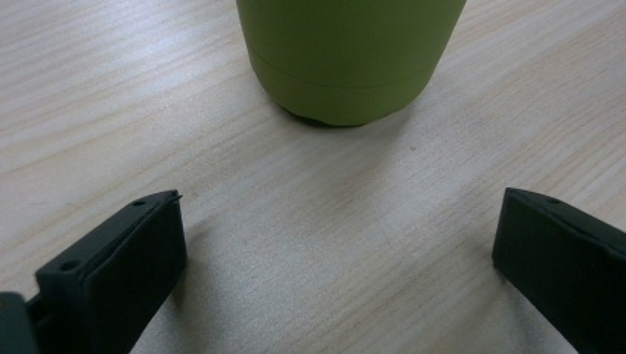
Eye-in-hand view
Input: Where along the depth axis is the bottle at x=347, y=59, counting from the camera? Give it in cm. A rough figure will do. Say it as you would aloud.
Output: nine centimetres
Input: Where along the depth axis is point x=548, y=27, counting from the camera? Give it in cm. A rough figure will do. Say it as you would aloud.
Output: fifteen centimetres
Input: Where along the depth axis is point x=112, y=154, counting from the camera? Give it in cm. A rough figure will do. Say it as you would aloud.
Output: eleven centimetres
Input: Where along the depth axis is point x=415, y=235, counting from the camera? Give it in cm. A rough figure will do. Say it as you would aloud.
Output: ten centimetres
Input: Where along the depth axis is point x=338, y=124, counting from the camera? Give it in cm. A rough figure will do. Say it as you would aloud.
Output: eleven centimetres
Input: Where along the depth axis is point x=510, y=58, counting from the camera? Give it in cm. A rough figure will do. Say it as you would aloud.
Output: fourteen centimetres
Input: Please give distance of the bottle at x=347, y=59 from point x=415, y=235. Give it in cm. A rough figure will do. Say it as you would aloud.
Output: six centimetres
Input: Point x=14, y=127 is how far from the camera? Give it in cm. A rough figure will do. Say it as you would aloud.
Output: twelve centimetres
